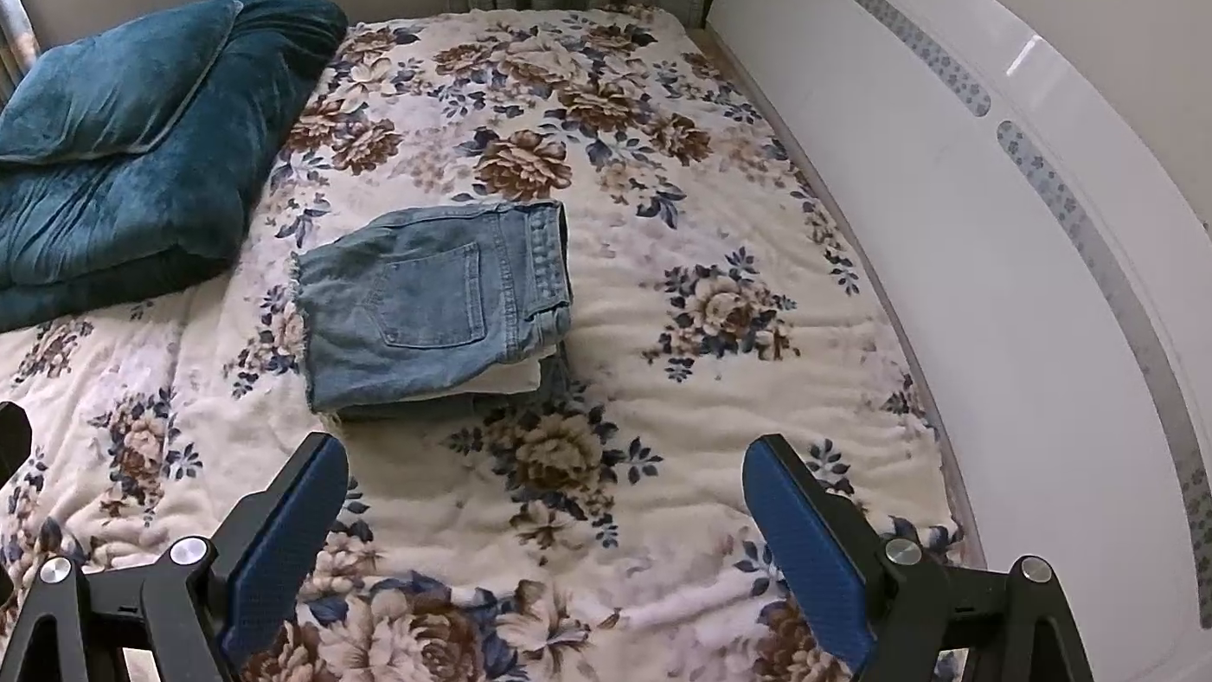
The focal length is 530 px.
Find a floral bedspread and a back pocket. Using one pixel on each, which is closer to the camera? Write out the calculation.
Floral bedspread: pixel (548, 620), depth ≈ 48.0 cm
Back pocket: pixel (424, 303), depth ≈ 59.5 cm
Depths: 48.0 < 59.5
Closer to the camera: floral bedspread
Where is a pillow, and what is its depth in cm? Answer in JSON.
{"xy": [112, 93], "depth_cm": 73.3}
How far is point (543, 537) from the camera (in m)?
0.54
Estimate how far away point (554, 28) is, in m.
1.19
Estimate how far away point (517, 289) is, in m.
0.57
